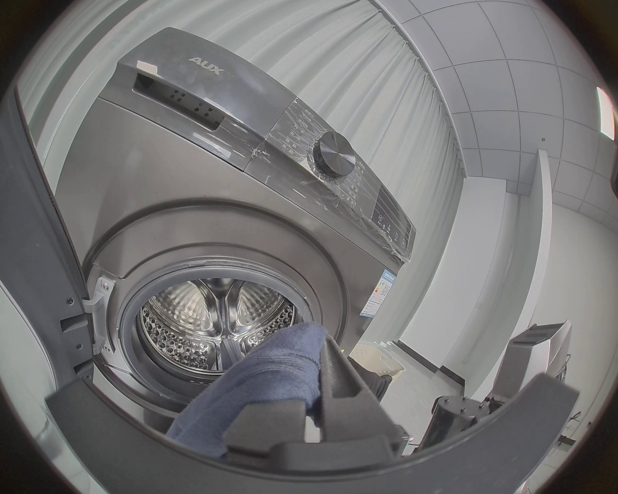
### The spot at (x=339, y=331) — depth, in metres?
~0.320 m

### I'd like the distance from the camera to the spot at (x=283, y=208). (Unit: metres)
~0.193 m

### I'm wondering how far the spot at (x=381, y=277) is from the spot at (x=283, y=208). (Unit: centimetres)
~25.4 cm

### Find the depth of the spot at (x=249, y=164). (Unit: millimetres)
~160 mm

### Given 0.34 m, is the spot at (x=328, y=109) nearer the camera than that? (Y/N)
N

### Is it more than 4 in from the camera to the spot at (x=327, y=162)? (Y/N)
Y

